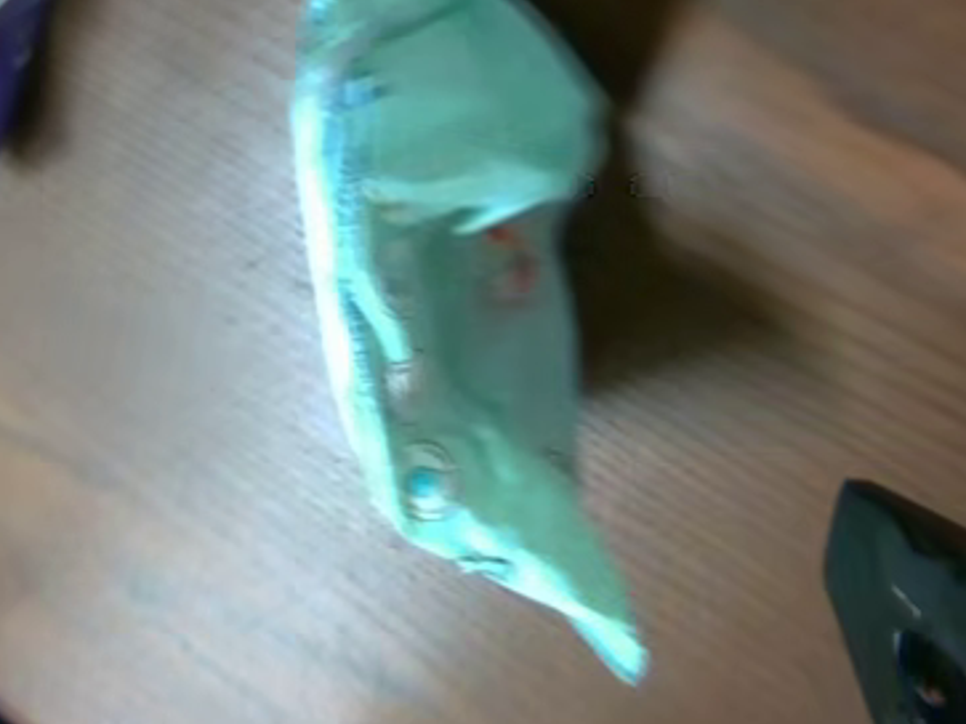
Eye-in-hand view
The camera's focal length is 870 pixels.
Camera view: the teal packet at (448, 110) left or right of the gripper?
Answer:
right
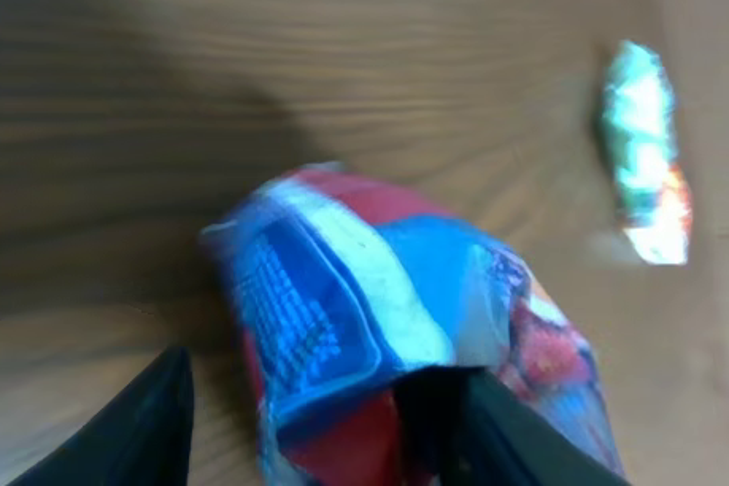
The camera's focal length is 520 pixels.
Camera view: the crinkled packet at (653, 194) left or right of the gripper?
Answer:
right
